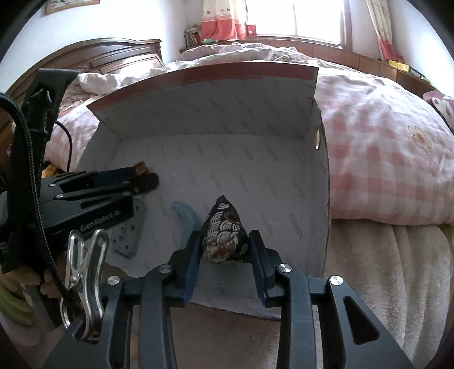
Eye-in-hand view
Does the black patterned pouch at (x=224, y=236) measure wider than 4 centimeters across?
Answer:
No.
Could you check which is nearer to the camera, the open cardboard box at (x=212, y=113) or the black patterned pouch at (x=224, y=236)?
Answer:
Pretty sure it's the black patterned pouch.
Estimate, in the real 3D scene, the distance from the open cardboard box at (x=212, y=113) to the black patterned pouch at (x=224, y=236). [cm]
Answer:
Roughly 12.5 centimeters.
